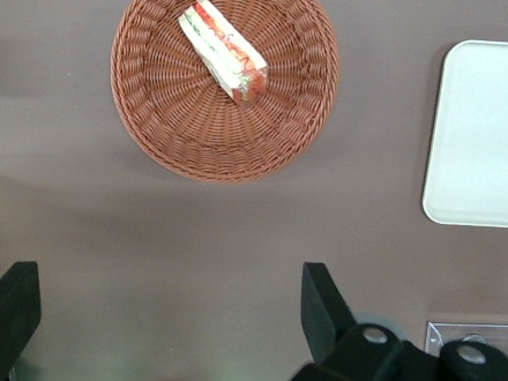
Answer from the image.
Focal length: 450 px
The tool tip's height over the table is 48 centimeters.
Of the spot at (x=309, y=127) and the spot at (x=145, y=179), the spot at (x=309, y=127) is higher.
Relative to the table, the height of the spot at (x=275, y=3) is 2 centimeters.
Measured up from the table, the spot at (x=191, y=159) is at 4 centimeters.
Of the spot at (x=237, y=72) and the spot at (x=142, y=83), the spot at (x=142, y=83) is lower.
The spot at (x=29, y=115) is 0 centimeters above the table.
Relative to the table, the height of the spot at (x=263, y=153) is 3 centimeters.
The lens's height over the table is 63 centimeters.
